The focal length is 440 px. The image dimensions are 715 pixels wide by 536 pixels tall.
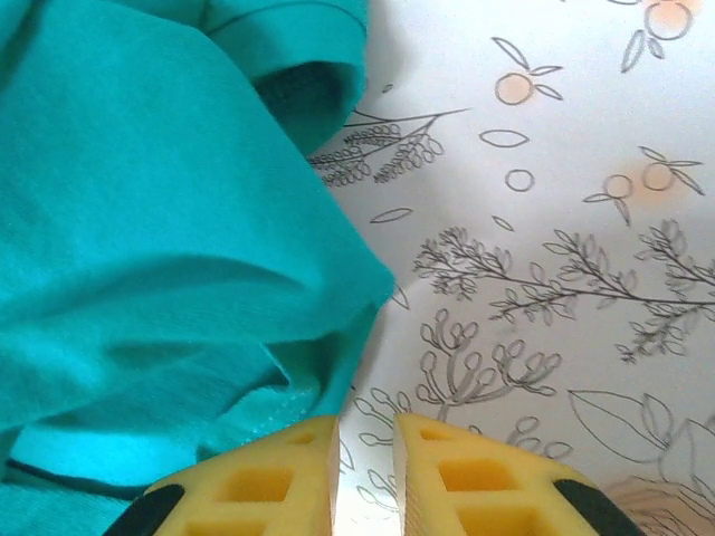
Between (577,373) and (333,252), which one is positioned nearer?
(333,252)

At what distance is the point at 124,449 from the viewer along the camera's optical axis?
11.5 centimetres

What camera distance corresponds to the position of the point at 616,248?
0.344ft

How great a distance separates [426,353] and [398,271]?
2.3 centimetres

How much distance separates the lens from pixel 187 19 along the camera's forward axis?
103mm

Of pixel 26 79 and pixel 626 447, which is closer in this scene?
pixel 26 79

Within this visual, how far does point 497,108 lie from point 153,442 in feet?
0.404

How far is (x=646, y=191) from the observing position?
103 millimetres

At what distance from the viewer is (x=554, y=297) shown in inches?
4.25

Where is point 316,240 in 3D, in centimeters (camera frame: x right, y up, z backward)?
(-0.8, 0.5, -7.9)

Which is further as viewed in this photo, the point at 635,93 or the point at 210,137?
the point at 635,93

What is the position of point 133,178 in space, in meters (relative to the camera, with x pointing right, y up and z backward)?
(-0.040, 0.016, -0.077)

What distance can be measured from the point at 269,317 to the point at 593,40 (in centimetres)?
10.0

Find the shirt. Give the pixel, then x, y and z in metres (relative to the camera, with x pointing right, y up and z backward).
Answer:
(134, 223), at (-0.041, 0.008, -0.078)

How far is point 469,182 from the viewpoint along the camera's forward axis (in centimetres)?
11.1

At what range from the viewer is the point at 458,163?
0.111 metres

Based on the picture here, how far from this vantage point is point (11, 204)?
3.12 inches
